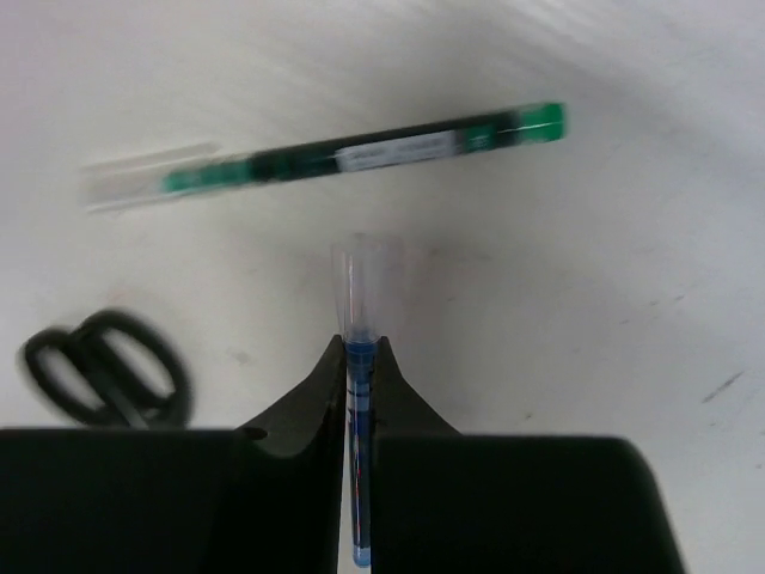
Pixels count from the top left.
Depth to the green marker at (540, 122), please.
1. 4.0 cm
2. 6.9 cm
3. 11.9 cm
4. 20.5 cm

3

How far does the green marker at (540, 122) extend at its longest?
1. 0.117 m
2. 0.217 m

1

